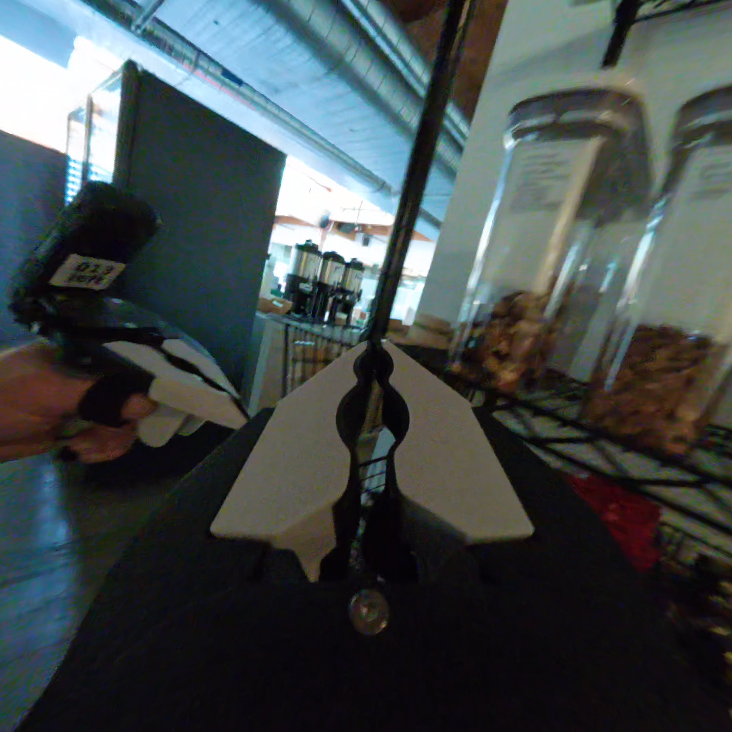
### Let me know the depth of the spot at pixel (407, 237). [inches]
14.4in

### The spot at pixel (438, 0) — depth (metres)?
2.174m

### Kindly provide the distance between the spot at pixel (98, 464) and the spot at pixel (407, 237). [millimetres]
2108mm

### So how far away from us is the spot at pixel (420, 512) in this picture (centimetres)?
6.7cm

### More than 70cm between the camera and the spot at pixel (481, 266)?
no

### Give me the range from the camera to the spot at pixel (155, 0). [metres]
1.835m

